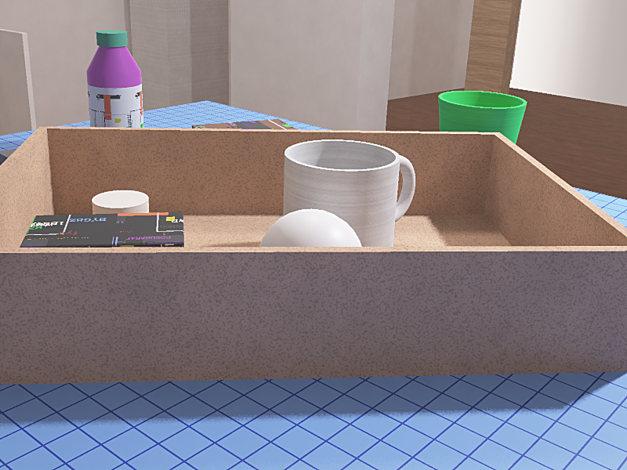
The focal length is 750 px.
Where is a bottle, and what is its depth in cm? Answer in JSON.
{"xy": [114, 84], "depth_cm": 75.4}
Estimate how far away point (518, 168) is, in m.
0.58
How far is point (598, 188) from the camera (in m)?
3.16
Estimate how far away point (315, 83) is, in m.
2.54
